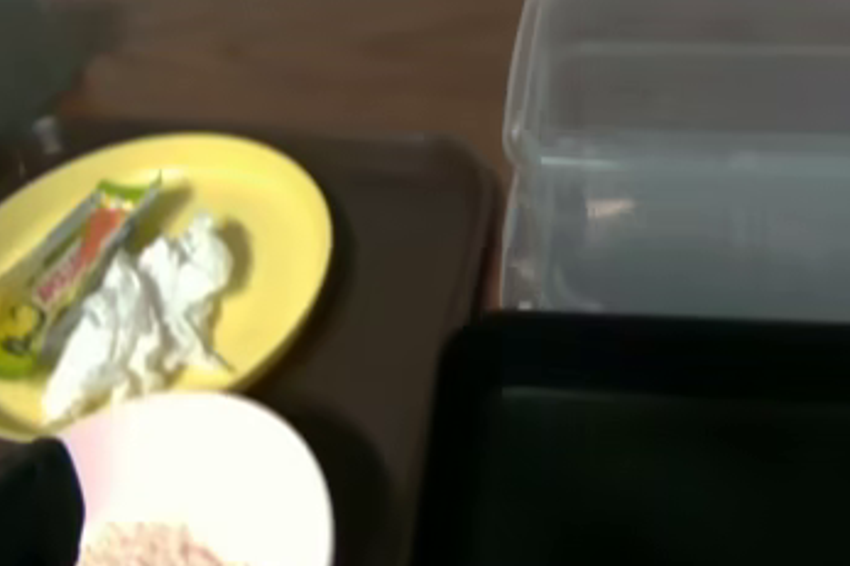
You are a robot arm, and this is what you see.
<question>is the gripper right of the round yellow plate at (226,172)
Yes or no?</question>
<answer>yes</answer>
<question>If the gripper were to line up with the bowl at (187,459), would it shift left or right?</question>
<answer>left</answer>
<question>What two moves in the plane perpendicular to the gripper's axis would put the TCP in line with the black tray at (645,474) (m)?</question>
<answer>right by 0.069 m; down by 0.136 m</answer>
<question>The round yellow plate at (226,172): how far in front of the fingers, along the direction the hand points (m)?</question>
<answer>approx. 0.313 m</answer>
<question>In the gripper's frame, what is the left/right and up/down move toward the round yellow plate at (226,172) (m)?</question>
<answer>left by 0.121 m; down by 0.081 m</answer>
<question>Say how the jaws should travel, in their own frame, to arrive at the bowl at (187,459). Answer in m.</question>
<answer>left by 0.096 m; down by 0.124 m; forward by 0.147 m</answer>
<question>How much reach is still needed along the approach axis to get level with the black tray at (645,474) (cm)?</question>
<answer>approx. 15.4 cm</answer>
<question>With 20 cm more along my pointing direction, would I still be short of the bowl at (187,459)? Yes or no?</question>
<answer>no</answer>
